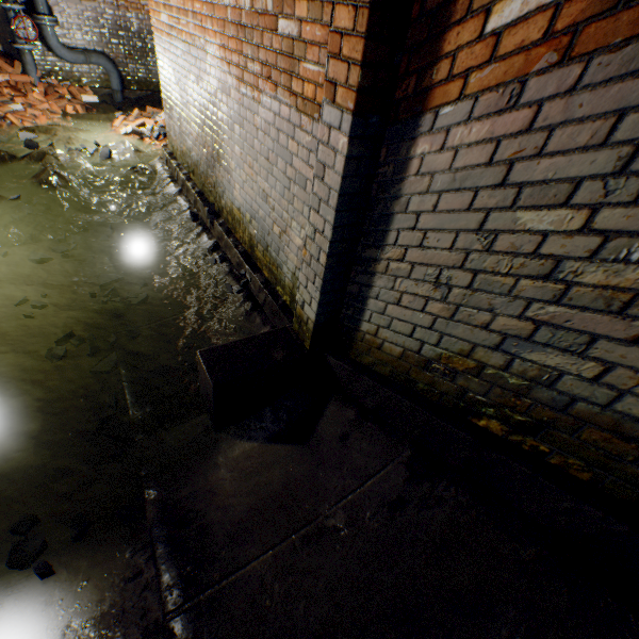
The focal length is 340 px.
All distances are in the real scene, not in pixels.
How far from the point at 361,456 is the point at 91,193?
5486 millimetres

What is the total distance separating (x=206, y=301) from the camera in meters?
3.65

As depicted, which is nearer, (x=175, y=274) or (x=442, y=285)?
(x=442, y=285)

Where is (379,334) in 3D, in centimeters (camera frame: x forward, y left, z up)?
(212, -37, -9)

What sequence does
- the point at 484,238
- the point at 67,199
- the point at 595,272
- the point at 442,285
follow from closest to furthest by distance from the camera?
the point at 595,272, the point at 484,238, the point at 442,285, the point at 67,199

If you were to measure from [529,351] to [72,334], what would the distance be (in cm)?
383

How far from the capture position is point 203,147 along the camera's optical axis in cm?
416

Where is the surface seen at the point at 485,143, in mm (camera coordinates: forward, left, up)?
(1273, -619, 661)

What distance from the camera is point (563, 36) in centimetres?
100

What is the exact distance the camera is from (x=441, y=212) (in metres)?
1.52

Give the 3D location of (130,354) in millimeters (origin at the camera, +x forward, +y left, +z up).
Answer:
(3178, 1778, -323)

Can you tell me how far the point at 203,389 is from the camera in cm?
249

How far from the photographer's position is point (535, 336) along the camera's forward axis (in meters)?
1.31

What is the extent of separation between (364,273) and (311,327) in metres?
0.57

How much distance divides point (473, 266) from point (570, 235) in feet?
1.22

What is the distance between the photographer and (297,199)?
2544mm

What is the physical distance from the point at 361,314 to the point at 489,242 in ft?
3.24

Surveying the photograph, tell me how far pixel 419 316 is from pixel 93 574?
215cm

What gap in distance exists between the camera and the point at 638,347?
1059 mm

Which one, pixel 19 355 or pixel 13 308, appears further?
pixel 13 308

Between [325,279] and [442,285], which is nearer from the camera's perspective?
[442,285]

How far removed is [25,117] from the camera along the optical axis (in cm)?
636

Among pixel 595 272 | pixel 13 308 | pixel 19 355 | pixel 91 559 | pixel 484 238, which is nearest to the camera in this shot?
pixel 595 272
